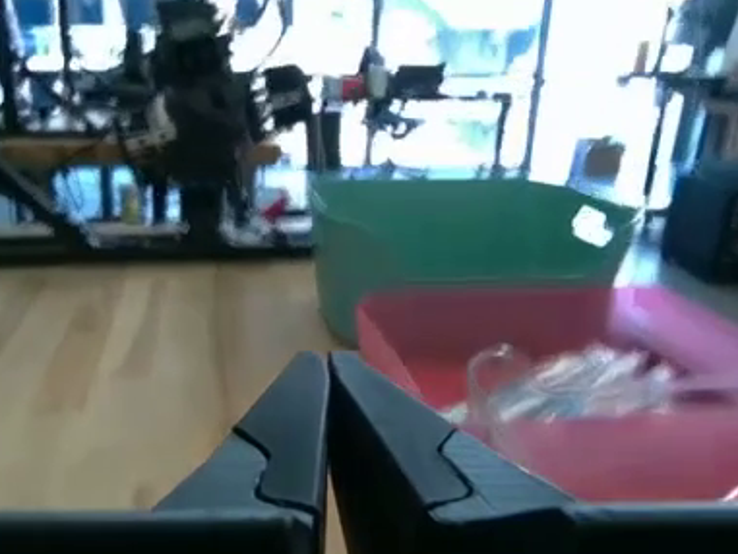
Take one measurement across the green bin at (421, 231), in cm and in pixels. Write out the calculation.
True size ≈ 24.9 cm
Edge pixels: (315, 260), (620, 263)
Apparent size = √((620 - 315)² + (263 - 260)²) = 305 px
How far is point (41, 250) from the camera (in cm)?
74.8
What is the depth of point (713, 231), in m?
3.144
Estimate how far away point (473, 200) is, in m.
0.663
